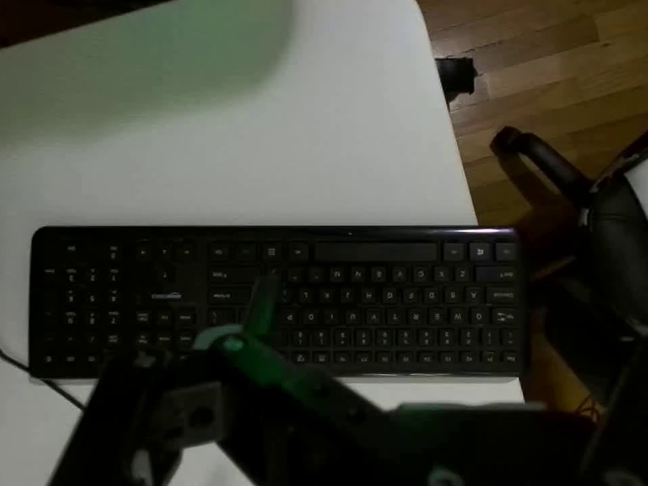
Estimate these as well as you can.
Prompt: Please tell me the depth of point <468, 41> as seen from the camera.
Options: 14.9 inches | 50.3 inches | 27.4 inches
Response: 50.3 inches

Prompt: How far does point <384, 151> lie from the point of view of this shot?
Options: 18.0 inches | 11.0 inches
Response: 18.0 inches

Prompt: In this picture, how far from the camera is the black chair @ <632, 223>?
Options: 30.5 inches | 21.4 inches | 15.0 inches | 43.4 inches
Response: 30.5 inches

Prompt: Looking at this photo, what's the depth of point <235, 316>?
Options: 17.6 inches | 10.3 inches | 3.6 inches | 6.1 inches
Response: 17.6 inches

